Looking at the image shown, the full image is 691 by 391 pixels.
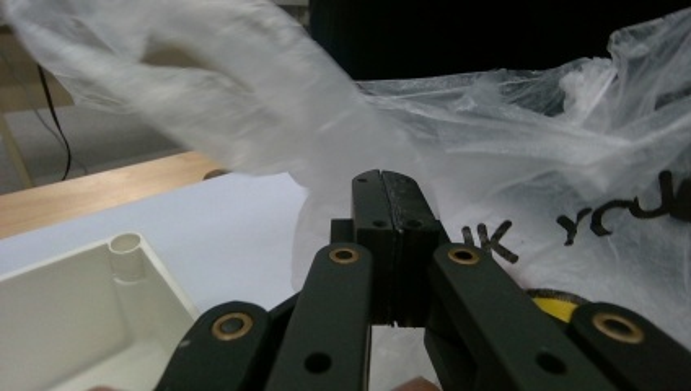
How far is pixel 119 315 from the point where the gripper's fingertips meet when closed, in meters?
0.205

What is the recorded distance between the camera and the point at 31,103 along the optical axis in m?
1.142

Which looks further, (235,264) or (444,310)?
(235,264)

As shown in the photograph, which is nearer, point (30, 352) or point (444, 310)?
point (444, 310)

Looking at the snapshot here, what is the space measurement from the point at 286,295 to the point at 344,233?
21.6 centimetres

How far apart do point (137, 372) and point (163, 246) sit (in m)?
0.119

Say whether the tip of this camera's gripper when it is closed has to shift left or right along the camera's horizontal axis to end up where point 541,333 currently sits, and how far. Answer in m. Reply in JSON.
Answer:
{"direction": "right", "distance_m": 0.020}

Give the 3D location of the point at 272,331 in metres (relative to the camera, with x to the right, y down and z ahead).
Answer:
(-0.013, 0.025, 0.064)

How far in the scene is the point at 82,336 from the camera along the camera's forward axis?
8.42 inches

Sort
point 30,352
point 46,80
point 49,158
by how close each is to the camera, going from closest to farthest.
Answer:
1. point 30,352
2. point 46,80
3. point 49,158

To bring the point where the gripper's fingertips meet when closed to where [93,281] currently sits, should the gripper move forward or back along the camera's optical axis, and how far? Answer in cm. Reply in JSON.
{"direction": "forward", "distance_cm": 9.5}

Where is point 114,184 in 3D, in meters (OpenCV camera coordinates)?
(-0.261, -0.011, 0.400)

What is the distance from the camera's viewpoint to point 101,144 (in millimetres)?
1655

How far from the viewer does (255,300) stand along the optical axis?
284mm

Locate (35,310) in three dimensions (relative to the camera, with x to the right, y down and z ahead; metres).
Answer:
(-0.168, 0.063, 0.190)

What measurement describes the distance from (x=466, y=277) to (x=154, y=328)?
8.97 inches

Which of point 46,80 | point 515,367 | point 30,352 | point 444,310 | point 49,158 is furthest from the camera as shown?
point 49,158

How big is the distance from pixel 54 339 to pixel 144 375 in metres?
0.055

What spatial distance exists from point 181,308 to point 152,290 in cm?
4.3

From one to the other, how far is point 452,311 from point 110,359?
250 millimetres

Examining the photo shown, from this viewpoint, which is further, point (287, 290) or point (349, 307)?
point (287, 290)

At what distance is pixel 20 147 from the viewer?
1535mm

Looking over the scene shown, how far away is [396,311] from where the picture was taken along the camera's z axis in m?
0.087

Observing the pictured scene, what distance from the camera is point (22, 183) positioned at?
132.6 centimetres

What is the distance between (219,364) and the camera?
5.2cm

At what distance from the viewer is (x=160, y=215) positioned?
35.0 cm

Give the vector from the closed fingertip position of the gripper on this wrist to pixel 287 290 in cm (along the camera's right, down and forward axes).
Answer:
(-5.8, 7.4, 18.4)
